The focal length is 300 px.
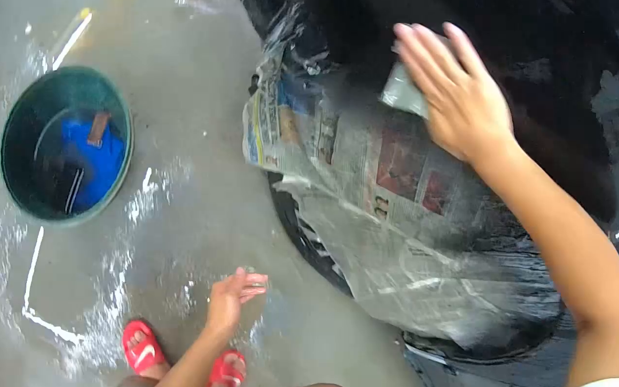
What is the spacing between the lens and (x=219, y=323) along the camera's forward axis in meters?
0.383

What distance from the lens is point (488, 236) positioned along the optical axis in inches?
16.02

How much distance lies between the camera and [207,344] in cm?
35.4

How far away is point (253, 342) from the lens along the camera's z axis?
0.847 m

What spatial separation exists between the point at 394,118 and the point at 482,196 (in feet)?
0.598

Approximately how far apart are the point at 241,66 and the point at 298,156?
47.8 centimetres

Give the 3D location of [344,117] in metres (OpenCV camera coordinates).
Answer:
(0.059, -0.132, 0.508)

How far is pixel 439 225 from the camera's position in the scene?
0.472 meters

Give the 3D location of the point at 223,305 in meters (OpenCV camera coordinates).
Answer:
(-0.128, 0.161, 0.404)

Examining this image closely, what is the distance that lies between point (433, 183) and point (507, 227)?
5.53 inches

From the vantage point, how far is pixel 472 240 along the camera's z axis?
1.413 feet

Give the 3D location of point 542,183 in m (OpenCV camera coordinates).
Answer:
(0.229, -0.014, 0.232)

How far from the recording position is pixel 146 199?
0.728 m

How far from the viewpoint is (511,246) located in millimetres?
379

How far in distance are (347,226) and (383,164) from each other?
21.6 centimetres

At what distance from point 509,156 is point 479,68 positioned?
9.9 centimetres

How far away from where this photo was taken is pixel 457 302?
0.540m
